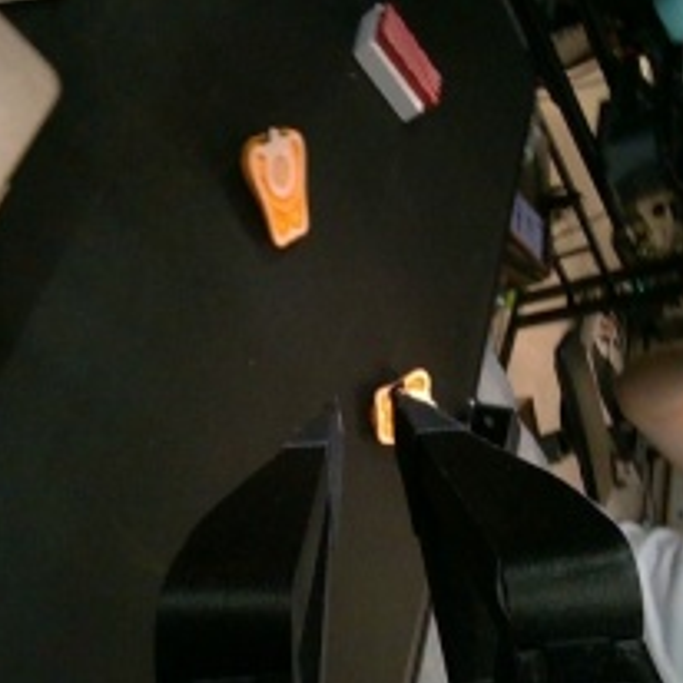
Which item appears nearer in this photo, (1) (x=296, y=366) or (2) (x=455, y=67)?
(1) (x=296, y=366)

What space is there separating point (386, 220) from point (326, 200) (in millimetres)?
65

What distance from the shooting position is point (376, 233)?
1.419 feet

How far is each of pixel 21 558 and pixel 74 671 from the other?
5.3 centimetres

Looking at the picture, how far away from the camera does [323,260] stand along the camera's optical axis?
39.4 cm

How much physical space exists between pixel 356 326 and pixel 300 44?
0.545 feet

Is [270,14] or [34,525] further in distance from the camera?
[270,14]

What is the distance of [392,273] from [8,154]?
0.314m

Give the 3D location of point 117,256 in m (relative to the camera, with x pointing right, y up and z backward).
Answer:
(-0.126, 0.036, -0.296)

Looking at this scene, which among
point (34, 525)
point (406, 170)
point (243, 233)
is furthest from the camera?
point (406, 170)

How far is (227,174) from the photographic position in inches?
13.60

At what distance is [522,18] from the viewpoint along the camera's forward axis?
620 mm

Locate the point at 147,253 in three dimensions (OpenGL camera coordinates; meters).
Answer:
(-0.114, 0.039, -0.307)

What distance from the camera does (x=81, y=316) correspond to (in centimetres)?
28.2

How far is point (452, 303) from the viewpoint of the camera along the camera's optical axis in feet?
1.621

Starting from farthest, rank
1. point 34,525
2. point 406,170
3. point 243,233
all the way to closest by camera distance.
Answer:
point 406,170 > point 243,233 > point 34,525

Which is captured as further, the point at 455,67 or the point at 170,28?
the point at 455,67

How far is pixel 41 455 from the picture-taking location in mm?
265

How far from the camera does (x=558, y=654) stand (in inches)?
2.75

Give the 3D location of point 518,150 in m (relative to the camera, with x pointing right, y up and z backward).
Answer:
(0.206, 0.166, -0.597)

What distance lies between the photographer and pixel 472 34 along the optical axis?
54.9cm

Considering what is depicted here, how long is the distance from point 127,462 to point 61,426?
0.123ft

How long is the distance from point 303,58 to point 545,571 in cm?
37.7
